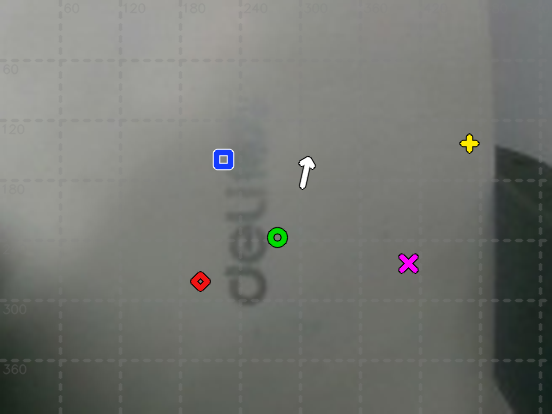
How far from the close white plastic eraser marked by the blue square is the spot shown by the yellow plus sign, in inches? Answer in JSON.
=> {"value_in": 1.2}
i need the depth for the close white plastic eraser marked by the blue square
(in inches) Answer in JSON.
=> {"value_in": 3.4}
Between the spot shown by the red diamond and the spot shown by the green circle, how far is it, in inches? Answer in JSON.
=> {"value_in": 0.4}
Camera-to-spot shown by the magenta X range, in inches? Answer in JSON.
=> {"value_in": 3.5}
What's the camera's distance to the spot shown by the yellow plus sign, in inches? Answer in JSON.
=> {"value_in": 3.6}
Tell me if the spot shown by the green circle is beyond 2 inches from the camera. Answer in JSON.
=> {"value": true}
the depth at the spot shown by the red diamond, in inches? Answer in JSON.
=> {"value_in": 3.3}
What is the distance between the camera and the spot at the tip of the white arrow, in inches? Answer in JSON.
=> {"value_in": 3.4}
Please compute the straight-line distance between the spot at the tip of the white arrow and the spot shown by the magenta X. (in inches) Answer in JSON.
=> {"value_in": 0.7}
